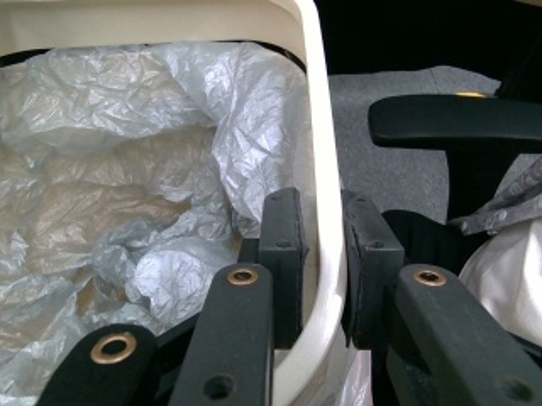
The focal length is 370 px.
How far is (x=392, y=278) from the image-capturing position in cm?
7.5

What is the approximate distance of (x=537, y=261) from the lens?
280 mm

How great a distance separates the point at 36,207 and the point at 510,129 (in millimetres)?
411

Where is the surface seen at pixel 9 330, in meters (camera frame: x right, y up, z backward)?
(-0.119, -0.058, -0.170)

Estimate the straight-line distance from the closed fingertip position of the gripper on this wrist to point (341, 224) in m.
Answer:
0.026

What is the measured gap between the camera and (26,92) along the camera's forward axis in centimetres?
18.3

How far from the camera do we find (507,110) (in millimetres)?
376

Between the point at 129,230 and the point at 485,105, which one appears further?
the point at 485,105

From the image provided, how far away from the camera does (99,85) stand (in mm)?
184

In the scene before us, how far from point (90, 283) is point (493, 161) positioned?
1.339 feet

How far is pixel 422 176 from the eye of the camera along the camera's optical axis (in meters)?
0.805

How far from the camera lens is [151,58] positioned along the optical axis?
185 mm

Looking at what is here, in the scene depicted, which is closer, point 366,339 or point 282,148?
point 366,339

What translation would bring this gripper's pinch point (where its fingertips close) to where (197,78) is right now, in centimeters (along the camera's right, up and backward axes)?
(-4.8, 6.5, -5.9)

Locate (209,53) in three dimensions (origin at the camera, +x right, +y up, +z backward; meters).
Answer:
(-0.028, 0.069, -0.170)

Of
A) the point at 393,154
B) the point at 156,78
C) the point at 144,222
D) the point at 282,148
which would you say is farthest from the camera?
the point at 393,154

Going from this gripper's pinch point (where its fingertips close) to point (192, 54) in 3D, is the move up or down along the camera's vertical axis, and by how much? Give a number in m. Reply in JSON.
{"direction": "up", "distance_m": 0.077}

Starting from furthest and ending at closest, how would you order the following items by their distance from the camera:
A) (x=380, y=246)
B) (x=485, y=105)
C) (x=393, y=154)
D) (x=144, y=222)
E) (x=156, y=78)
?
(x=393, y=154) > (x=485, y=105) > (x=144, y=222) > (x=156, y=78) > (x=380, y=246)

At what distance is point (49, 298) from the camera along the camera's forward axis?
0.597 feet

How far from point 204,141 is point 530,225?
0.272 m

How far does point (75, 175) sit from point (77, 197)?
15mm

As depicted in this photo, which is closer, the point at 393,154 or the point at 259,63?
the point at 259,63

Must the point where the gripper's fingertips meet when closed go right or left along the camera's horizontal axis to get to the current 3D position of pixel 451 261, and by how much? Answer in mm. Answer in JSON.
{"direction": "right", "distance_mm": 202}

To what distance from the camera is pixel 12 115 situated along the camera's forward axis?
0.596 feet

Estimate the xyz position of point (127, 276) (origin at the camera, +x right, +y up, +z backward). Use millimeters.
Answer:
(-72, -37, -188)

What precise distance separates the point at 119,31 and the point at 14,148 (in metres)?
0.079
